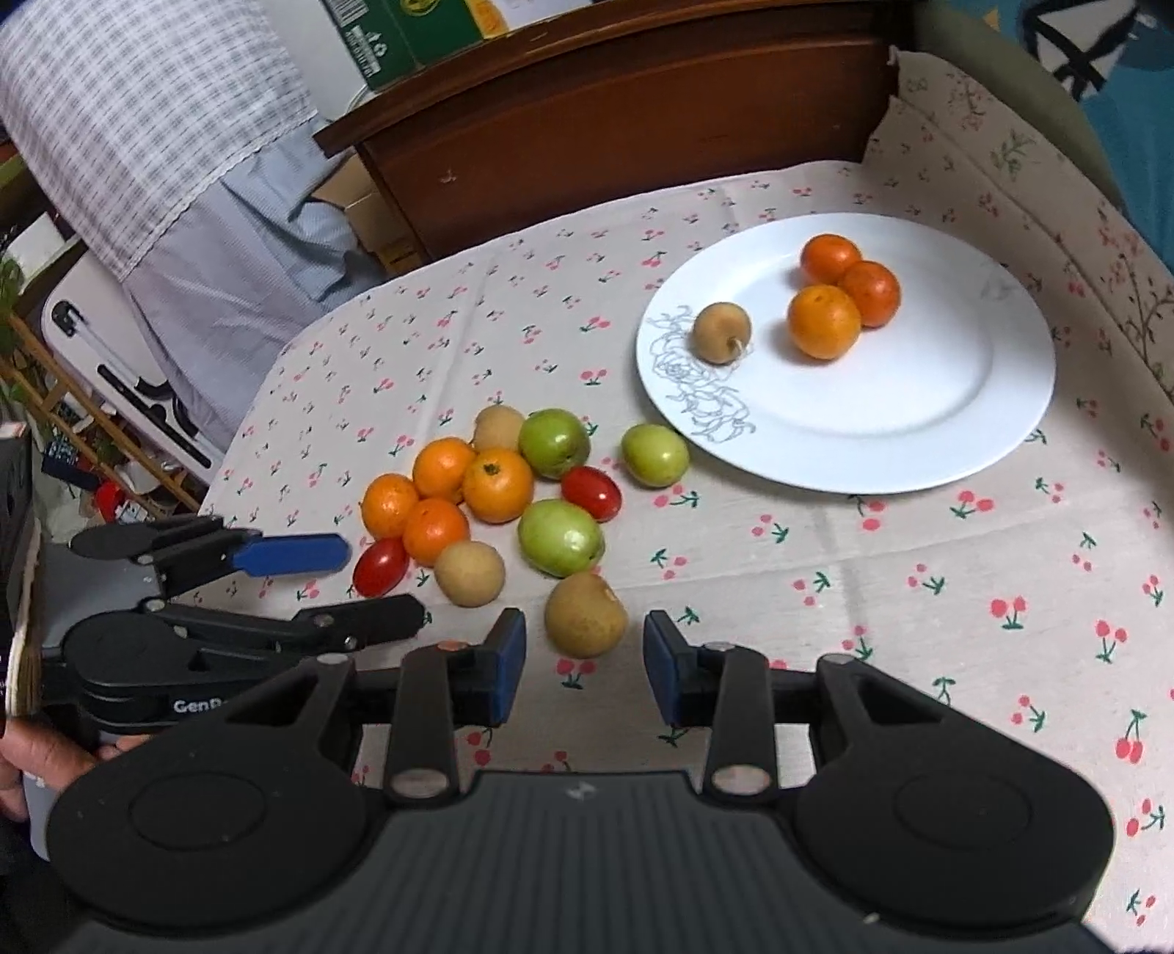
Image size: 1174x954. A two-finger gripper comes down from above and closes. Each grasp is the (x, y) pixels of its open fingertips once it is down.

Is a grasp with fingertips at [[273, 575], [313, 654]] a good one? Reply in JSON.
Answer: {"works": false, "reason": "finger_hits_object"}

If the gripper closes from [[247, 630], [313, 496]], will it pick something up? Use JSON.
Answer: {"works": true}

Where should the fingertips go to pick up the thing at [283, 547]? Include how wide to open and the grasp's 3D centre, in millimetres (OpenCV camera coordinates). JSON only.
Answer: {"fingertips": [[265, 524], [299, 581]], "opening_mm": 59, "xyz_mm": [-142, 26, 231]}

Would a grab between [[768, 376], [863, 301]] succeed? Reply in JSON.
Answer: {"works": false, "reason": "blocked"}

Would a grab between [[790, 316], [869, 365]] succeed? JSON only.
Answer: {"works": true}

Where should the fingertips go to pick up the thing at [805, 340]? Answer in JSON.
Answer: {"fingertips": [[773, 305], [896, 375]]}

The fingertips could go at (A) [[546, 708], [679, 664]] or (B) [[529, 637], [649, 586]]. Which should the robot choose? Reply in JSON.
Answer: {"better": "B", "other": "misses"}

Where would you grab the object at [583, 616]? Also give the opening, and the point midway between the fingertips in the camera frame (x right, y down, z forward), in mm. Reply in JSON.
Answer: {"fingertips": [[539, 670], [641, 579]], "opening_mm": 48, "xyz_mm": [4, 46, 189]}

